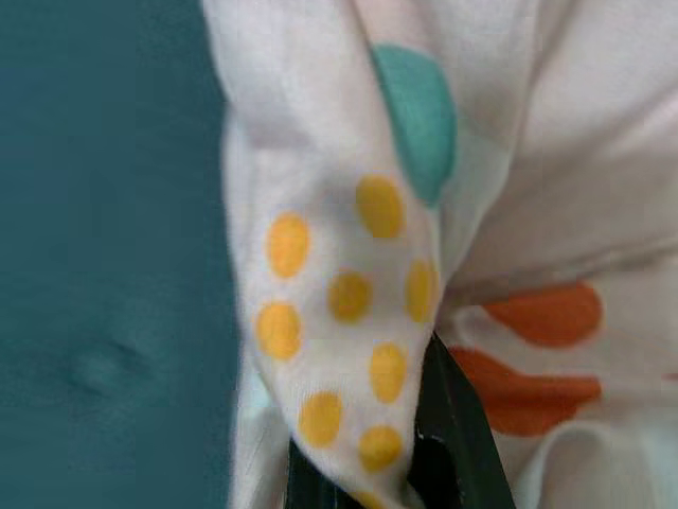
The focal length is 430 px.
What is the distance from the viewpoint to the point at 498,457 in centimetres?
6.4

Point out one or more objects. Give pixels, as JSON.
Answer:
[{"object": "fabric", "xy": [351, 266]}, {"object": "teal headboard", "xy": [105, 266]}]

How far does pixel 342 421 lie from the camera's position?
6.1 centimetres

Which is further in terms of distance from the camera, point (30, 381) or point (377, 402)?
point (30, 381)

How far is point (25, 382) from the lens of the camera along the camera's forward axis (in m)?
0.15

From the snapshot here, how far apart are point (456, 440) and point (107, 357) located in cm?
14.1

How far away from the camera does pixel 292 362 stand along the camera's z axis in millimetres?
62

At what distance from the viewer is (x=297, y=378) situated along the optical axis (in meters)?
0.06

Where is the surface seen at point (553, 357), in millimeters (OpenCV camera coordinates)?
(43, 21, 85)

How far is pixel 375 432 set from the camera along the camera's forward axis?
0.205 ft

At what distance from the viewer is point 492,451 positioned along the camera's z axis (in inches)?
2.54

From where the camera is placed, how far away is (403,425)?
0.211ft

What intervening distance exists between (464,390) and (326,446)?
0.02 metres

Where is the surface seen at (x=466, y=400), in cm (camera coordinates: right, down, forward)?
(2.0, 2.4, 6.8)
